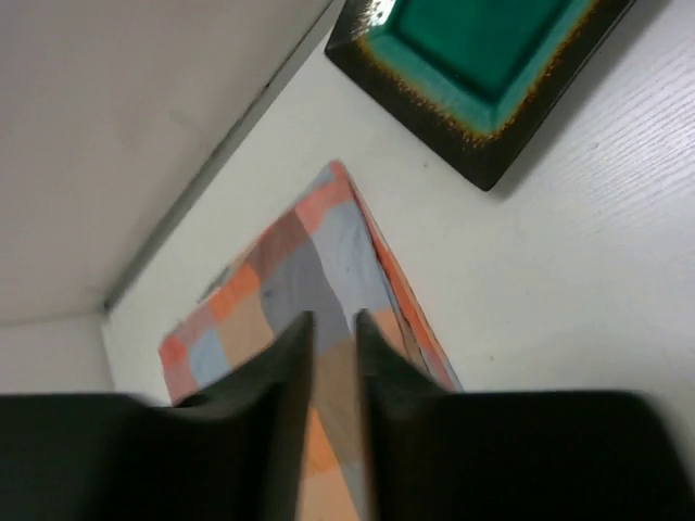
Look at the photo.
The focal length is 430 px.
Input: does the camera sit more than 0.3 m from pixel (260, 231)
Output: yep
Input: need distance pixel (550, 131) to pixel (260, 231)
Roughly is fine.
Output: 0.32 m
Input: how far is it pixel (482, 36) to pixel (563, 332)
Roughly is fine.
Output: 0.20 m
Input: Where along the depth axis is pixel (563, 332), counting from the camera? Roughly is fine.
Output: 0.27 m
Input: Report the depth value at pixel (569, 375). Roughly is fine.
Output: 0.27 m
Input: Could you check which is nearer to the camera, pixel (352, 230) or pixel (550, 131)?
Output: pixel (550, 131)
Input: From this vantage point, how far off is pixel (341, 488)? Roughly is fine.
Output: 0.41 m
